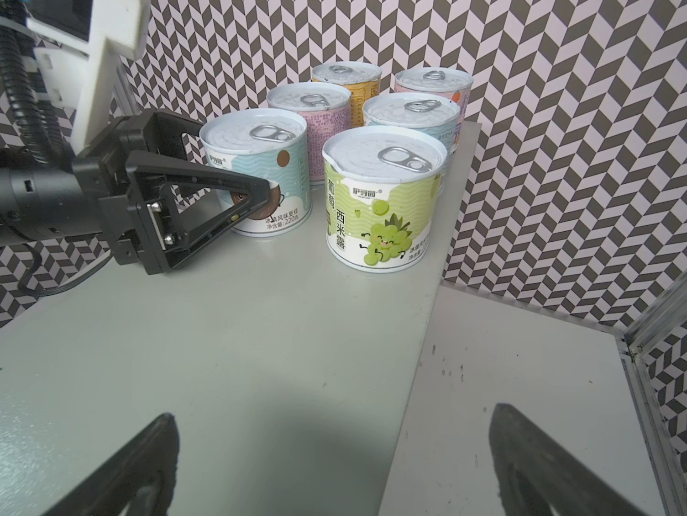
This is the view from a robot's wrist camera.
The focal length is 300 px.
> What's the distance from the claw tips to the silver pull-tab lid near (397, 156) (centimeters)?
Estimated at 14.4 centimeters.
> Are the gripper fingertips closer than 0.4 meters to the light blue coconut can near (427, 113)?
Yes.
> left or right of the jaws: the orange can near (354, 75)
Hmm, right.
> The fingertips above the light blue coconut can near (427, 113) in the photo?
No.
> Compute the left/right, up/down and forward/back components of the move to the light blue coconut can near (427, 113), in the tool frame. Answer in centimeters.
The gripper should go 8.8 centimeters to the right, 7.2 centimeters up and 18.5 centimeters forward.
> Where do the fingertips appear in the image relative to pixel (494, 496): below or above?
In the image, the fingertips are above pixel (494, 496).
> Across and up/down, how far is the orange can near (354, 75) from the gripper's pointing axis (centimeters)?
To center the orange can near (354, 75) on the tool axis, the gripper moves 4.6 centimeters to the right and 9.9 centimeters up.
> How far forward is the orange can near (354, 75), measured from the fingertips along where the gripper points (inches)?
That'd be 11.4 inches.
